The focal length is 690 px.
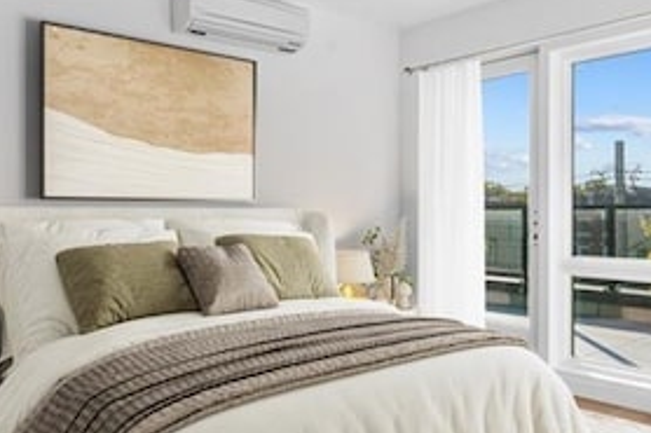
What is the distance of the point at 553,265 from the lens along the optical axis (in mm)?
4108

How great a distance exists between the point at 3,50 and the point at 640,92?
3.34m

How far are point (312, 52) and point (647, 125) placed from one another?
219 cm

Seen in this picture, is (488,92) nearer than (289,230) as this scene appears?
No

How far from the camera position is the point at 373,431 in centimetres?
208

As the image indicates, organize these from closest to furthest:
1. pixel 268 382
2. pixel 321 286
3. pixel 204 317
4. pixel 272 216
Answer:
pixel 268 382 → pixel 204 317 → pixel 321 286 → pixel 272 216

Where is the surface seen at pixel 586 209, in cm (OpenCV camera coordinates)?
(161, -4, 403)

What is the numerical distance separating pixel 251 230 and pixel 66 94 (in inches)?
44.2

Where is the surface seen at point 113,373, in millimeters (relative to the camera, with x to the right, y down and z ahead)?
(-622, 473, 2223)

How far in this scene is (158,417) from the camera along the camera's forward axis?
1896mm

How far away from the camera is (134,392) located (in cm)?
207

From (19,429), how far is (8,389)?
0.88ft

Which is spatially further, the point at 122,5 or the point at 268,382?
the point at 122,5

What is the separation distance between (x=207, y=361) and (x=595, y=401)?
2.59m

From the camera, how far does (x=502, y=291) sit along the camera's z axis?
458 cm

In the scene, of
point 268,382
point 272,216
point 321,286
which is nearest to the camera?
point 268,382

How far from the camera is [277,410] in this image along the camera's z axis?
6.45 feet

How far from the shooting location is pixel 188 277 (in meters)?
3.14

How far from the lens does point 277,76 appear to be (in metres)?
4.45

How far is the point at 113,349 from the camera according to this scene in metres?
2.45

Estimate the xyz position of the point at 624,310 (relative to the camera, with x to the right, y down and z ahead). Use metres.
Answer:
(1.77, 0.55, 3.84)

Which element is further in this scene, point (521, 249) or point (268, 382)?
point (521, 249)

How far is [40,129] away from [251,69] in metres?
1.24
